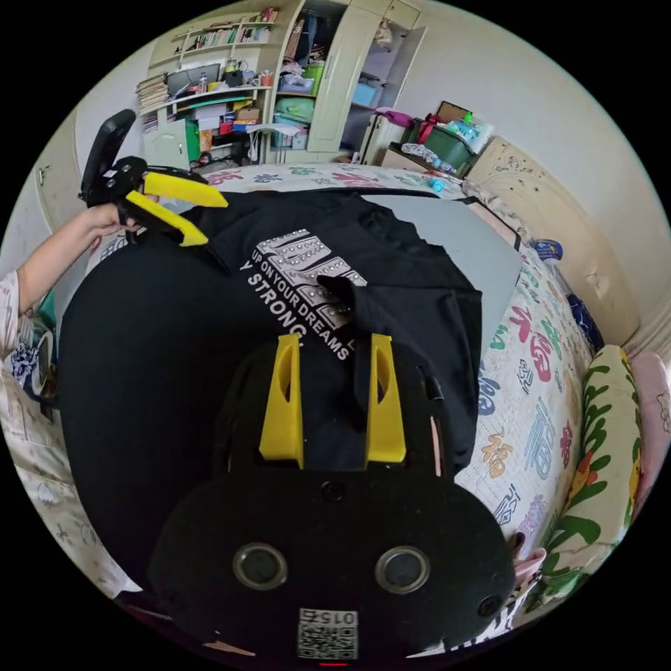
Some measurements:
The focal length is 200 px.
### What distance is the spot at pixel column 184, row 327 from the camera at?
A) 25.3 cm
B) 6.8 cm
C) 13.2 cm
A) 25.3 cm

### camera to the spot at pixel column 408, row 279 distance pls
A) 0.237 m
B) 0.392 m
B) 0.392 m

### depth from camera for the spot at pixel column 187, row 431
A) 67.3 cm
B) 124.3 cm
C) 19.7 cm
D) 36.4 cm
C) 19.7 cm

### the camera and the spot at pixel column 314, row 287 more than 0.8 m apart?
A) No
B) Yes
A) No

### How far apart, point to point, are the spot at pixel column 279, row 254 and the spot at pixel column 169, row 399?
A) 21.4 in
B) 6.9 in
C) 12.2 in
C) 12.2 in

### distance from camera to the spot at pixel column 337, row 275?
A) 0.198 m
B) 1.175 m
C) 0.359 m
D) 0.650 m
C) 0.359 m

